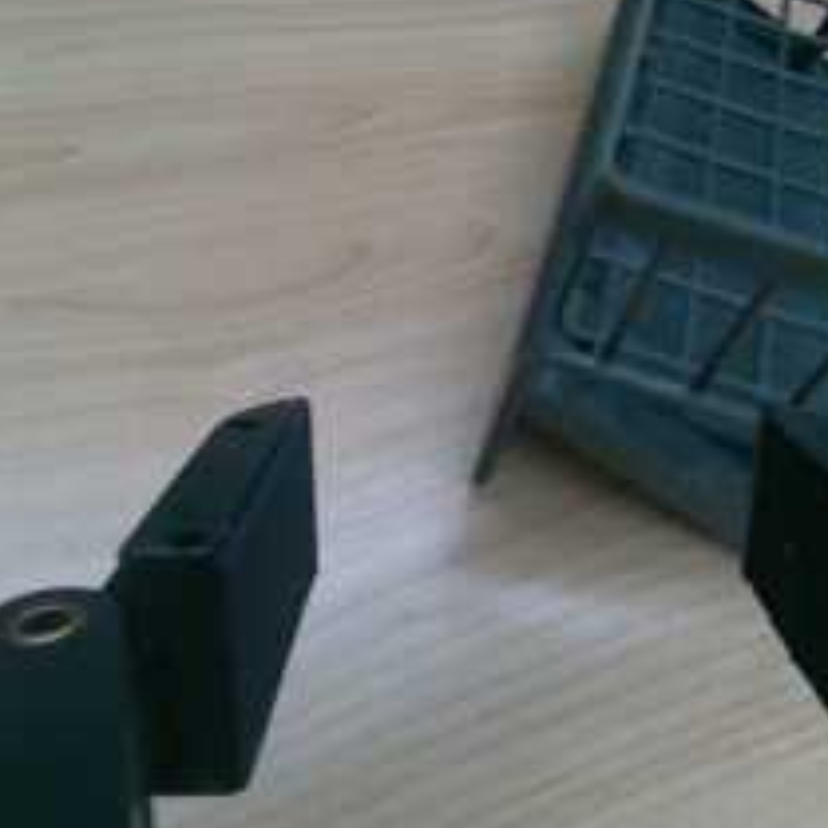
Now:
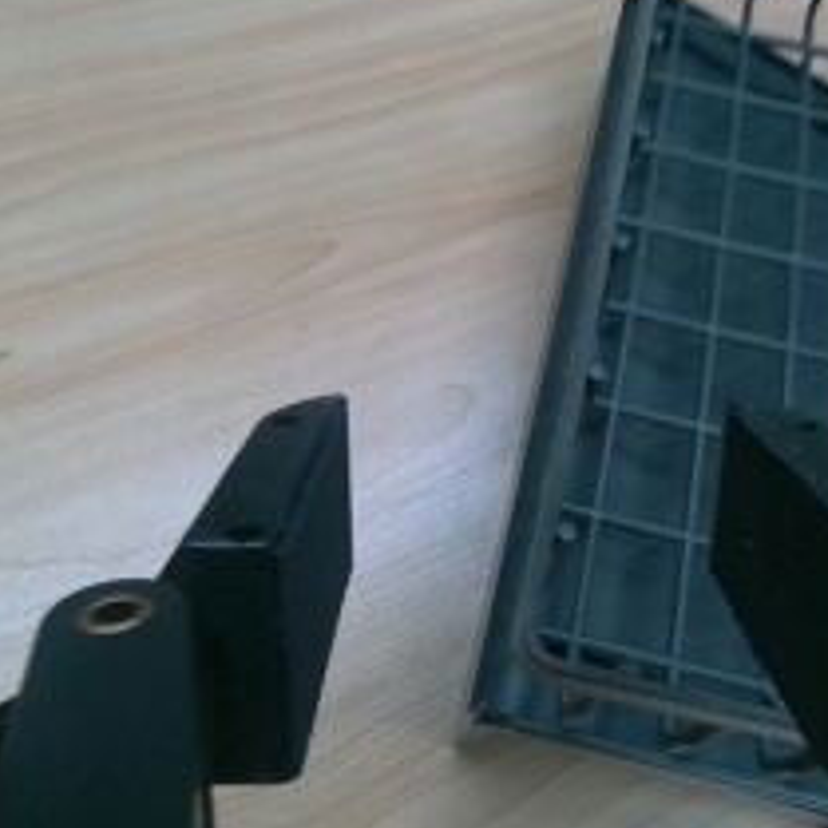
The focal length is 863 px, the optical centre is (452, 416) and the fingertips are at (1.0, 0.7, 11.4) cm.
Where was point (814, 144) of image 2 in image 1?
[790, 87]
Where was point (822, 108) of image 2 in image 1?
[795, 73]
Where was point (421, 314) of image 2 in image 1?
[449, 169]
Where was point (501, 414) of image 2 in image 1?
[517, 247]
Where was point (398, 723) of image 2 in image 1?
[419, 463]
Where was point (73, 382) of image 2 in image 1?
[136, 178]
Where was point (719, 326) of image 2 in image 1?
[708, 210]
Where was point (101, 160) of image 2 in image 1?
[170, 22]
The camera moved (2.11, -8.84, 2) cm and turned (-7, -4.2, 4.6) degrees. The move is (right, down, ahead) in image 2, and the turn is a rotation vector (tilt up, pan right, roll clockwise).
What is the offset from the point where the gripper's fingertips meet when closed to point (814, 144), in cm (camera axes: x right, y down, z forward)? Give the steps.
In image 1: (790, 87)
Lens distortion: small
With the camera's turn undone = (790, 87) rotated by (7, 4.2, -4.6) degrees = (853, -86)
Shift in y = -86 - 144 = -230 px
Pixels from centre = -86 - 416 = -502 px
Depth = (focal length * move down - pixels from centre * move ahead) / shift = (863 * (-8.84) - (-502) * 2) / (-230) = (-7628.92 - (-1004)) / (-230) = -6624.92 / (-230) = 28.8 cm
Right of the camera ≈ 12.2 cm
Down from the camera ≈ -9.2 cm
Offset = (right, down, depth) - fingertips = (12.2, -9.2, 28.8) - (1.0, 0.7, 11.4) = (11.2, -9.9, 17.4) cm
Between the fingers? no
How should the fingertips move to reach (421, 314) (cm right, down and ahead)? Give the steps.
In image 1: (449, 169)
Lens distortion: small
With the camera's turn undone = (449, 169) rotated by (7, 4.2, -4.6) degrees = (489, 48)
Shift in y = 48 - 314 = -266 px
Pixels from centre = 48 - 416 = -368 px
Depth = (focal length * move down - pixels from centre * move ahead) / shift = (863 * (-8.84) - (-368) * 2) / (-266) = (-7628.92 - (-736)) / (-266) = -6892.92 / (-266) = 25.9 cm
Right of the camera = (x - centre x) * depth / focal length = (421 - 452) * 25.9 / 863 = -0.9 cm
Down from the camera = (y - centre y) * depth / focal length = (314 - 416) * 25.9 / 863 = -3.1 cm
Offset = (right, down, depth) - fingertips = (-0.9, -3.1, 25.9) - (1.0, 0.7, 11.4) = (-1.9, -3.8, 14.5) cm
Between the fingers? no
